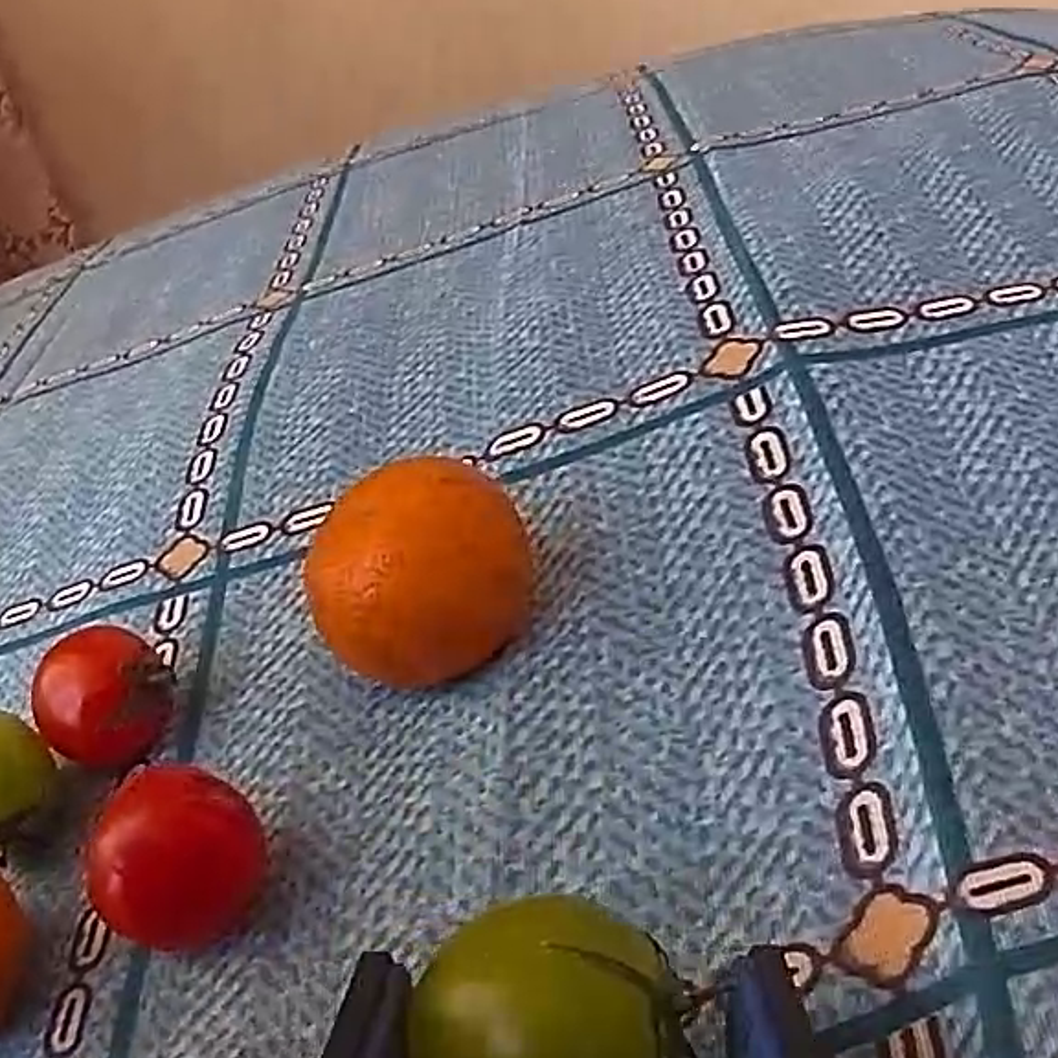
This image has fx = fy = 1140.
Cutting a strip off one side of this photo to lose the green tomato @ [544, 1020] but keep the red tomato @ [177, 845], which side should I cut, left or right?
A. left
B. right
B.
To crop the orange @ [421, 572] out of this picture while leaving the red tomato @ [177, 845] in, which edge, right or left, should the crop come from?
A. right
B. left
A.
